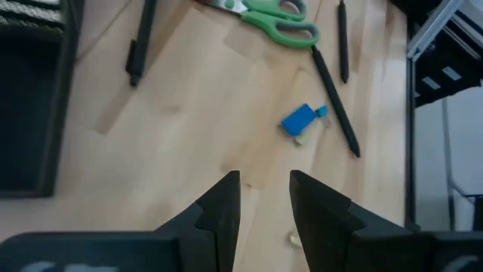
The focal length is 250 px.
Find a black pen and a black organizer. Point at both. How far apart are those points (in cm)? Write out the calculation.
Black pen: at (319, 61), depth ≈ 29.7 cm
Black organizer: at (39, 25), depth ≈ 15.0 cm
Gap across the image ≈ 22.1 cm
Depth gap = 29.7 - 15.0 = 14.7 cm
Straight-line distance = √(gap across the image² + depth gap²) = √(22.1² + 14.7²) = 26.5 cm
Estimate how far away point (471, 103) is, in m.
2.516
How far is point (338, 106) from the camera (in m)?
0.287
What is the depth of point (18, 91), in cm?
16.0
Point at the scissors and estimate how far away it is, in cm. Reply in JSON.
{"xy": [260, 12], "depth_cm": 27.8}
